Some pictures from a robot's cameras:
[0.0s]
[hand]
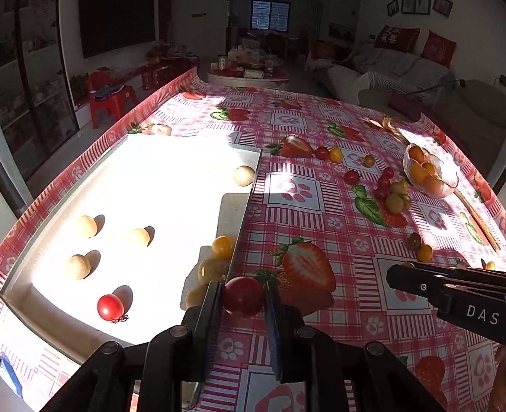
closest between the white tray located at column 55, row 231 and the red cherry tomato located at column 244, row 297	the red cherry tomato
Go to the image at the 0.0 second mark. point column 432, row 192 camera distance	304 millimetres
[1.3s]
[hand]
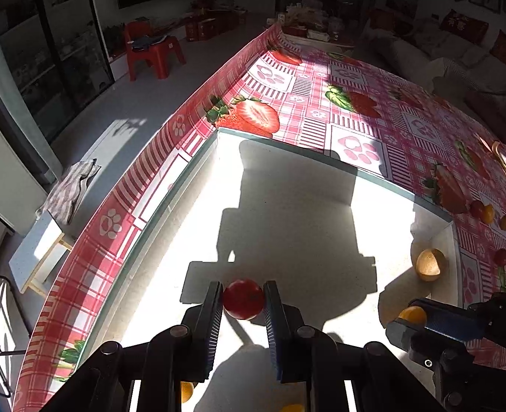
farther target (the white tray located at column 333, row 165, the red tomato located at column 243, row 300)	the white tray
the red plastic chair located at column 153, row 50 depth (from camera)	1346 millimetres
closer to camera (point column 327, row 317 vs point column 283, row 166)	point column 327, row 317
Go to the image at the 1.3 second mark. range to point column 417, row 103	329 millimetres
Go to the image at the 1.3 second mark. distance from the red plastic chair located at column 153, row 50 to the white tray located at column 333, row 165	1855 millimetres
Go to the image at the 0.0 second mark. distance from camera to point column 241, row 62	1727 millimetres
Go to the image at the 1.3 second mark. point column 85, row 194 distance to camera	864 millimetres
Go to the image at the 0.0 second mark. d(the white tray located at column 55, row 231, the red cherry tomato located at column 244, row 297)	228 millimetres
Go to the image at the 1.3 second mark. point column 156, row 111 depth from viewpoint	1232 millimetres
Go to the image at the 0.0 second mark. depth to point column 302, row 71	3440 millimetres
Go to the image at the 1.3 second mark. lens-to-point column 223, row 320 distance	117 millimetres
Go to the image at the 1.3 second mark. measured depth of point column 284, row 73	318 millimetres
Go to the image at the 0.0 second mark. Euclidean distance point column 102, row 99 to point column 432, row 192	2212 millimetres
